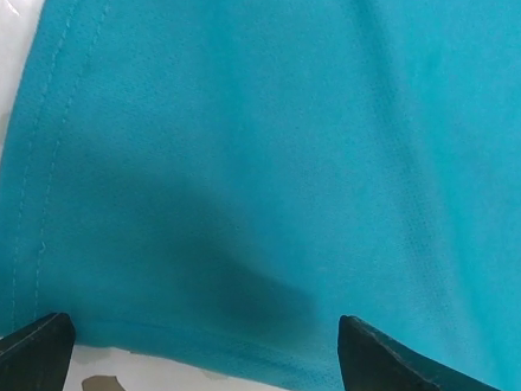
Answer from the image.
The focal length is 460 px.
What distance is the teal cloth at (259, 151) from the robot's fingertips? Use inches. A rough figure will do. ~2 inches
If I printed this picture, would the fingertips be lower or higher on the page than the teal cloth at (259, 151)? lower
